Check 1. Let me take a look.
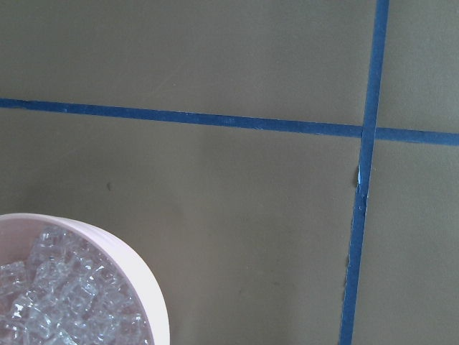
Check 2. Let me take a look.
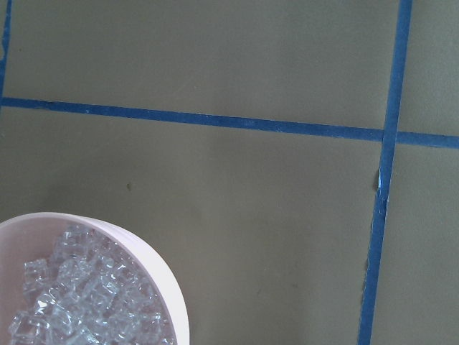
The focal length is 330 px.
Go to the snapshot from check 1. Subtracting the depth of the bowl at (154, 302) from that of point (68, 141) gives 0.095 m.
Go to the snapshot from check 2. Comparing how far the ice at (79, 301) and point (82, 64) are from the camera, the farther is point (82, 64).
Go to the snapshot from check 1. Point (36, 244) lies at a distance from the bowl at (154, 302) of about 0.125 m.
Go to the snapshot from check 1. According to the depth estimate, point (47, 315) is 0.276 m from the camera.
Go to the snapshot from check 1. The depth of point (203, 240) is 0.307 m.
